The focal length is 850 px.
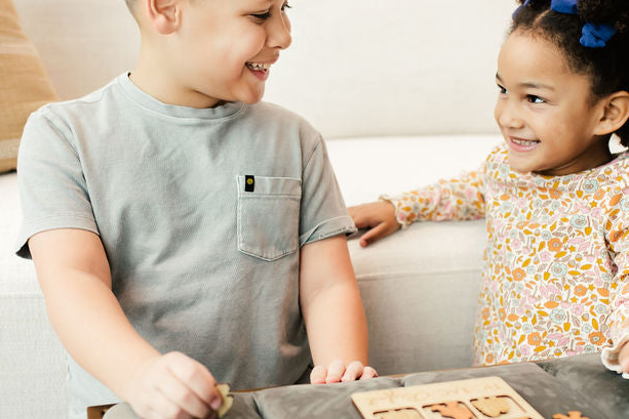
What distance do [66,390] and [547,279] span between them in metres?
0.64

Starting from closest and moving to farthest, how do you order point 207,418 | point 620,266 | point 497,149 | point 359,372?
1. point 207,418
2. point 359,372
3. point 620,266
4. point 497,149

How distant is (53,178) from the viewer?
908 millimetres

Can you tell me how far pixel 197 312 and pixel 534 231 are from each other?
1.50ft

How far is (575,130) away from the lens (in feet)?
3.47

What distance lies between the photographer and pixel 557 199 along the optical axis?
110cm

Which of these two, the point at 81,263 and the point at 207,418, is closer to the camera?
the point at 207,418

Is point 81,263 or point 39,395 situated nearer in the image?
point 81,263

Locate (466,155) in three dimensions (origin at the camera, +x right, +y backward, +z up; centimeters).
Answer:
(27, -152, 10)

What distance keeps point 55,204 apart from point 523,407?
20.3 inches

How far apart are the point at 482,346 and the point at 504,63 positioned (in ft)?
1.26

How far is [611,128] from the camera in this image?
1.07 meters

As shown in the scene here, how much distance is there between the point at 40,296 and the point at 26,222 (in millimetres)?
201

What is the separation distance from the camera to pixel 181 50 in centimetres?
91

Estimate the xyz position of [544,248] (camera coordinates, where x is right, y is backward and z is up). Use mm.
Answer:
(302, -1097, -51)

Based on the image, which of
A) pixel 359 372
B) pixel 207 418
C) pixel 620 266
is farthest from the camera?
pixel 620 266

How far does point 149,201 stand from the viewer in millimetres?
942

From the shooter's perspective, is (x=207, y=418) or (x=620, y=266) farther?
(x=620, y=266)

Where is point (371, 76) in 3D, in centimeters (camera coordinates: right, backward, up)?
(11, -166, 26)

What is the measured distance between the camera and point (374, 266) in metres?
1.15

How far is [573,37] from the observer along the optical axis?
1033mm

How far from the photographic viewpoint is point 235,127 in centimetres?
98

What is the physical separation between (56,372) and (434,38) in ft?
3.22
